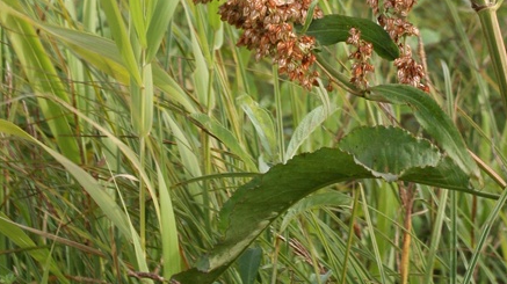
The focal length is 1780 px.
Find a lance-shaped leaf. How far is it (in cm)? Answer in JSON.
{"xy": [311, 180], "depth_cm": 143.6}
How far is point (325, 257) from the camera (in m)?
1.826
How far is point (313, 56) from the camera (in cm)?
152.8
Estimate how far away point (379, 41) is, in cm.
152.9
